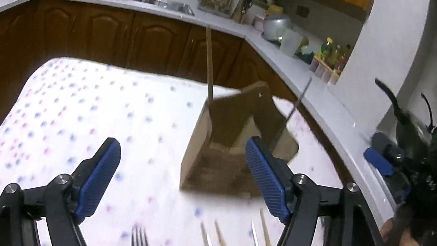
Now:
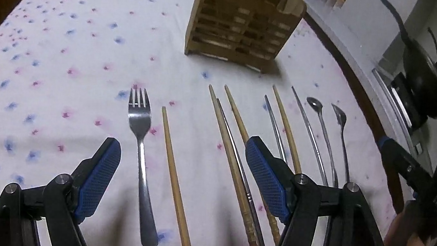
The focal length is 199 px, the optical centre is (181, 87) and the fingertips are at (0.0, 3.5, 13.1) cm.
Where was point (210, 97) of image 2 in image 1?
[201, 234]
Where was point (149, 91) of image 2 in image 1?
[148, 232]
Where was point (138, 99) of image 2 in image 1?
[139, 243]
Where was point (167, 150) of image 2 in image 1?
out of view
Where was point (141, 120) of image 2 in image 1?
out of view
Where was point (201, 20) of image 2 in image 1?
[197, 169]
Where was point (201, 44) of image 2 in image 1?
[196, 183]
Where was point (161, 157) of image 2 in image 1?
out of view
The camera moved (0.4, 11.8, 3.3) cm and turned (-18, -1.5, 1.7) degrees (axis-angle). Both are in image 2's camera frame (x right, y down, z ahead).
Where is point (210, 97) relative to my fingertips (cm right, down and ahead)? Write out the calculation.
Match in image 1: (201, 234)
Lens distortion: too large to triangulate
Depth by eye: about 25.1 cm
Right of the camera = (x - centre x) * depth / focal length = (210 - 181) * 25.1 / 199 = 3.7 cm
Down from the camera = (y - centre y) * depth / focal length = (97 - 87) * 25.1 / 199 = 1.3 cm
Offset = (right, down, depth) - fingertips = (3.7, 1.3, 25.1) - (0.0, 3.5, 13.1) = (3.7, -2.2, 12.0) cm
If I closed now, would that point be between the fingertips? no
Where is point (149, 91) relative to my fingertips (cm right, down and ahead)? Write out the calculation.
Match in image 1: (148, 232)
Lens distortion: too large to triangulate
Depth by eye: about 23.4 cm
Right of the camera = (x - centre x) * depth / focal length = (149 - 181) * 23.4 / 199 = -3.8 cm
Down from the camera = (y - centre y) * depth / focal length = (91 - 87) * 23.4 / 199 = 0.5 cm
Offset = (right, down, depth) - fingertips = (-3.8, 0.5, 23.4) - (0.0, 3.5, 13.1) = (-3.8, -3.0, 10.3) cm
If I closed now, would that point be between the fingertips? no
